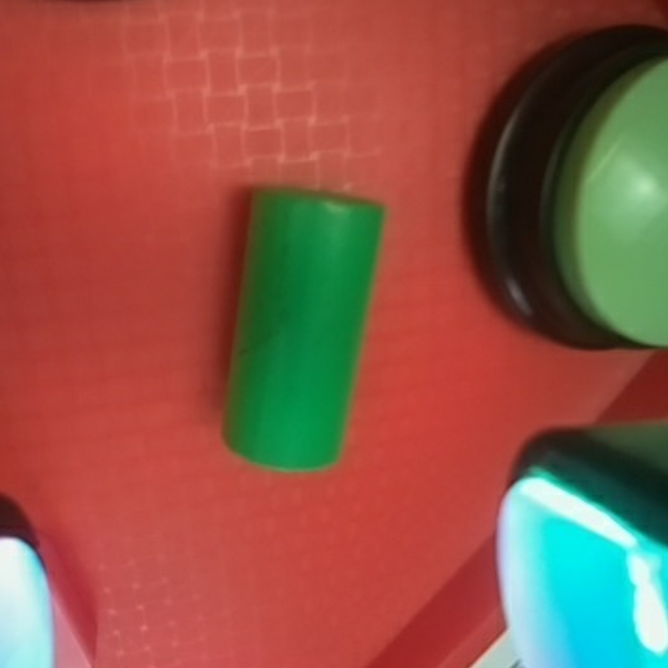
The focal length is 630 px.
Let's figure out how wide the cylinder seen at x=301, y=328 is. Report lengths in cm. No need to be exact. About 3 centimetres across.
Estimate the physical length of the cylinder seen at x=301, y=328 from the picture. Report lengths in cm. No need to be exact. I'd say 6 centimetres.
